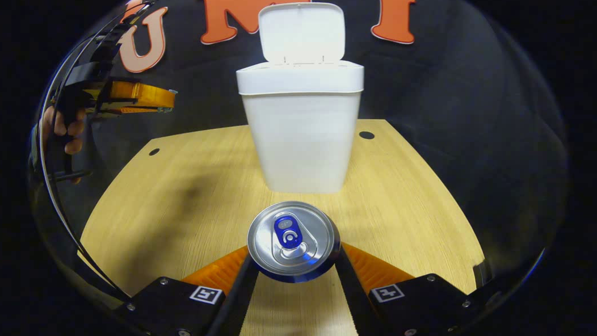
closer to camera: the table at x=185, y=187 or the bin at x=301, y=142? bin
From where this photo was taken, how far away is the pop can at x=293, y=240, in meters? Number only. 0.113
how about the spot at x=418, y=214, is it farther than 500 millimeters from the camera Nope
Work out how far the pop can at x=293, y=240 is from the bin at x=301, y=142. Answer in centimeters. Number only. 23.0
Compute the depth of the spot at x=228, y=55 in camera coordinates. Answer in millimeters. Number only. 440
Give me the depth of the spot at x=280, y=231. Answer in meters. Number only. 0.116
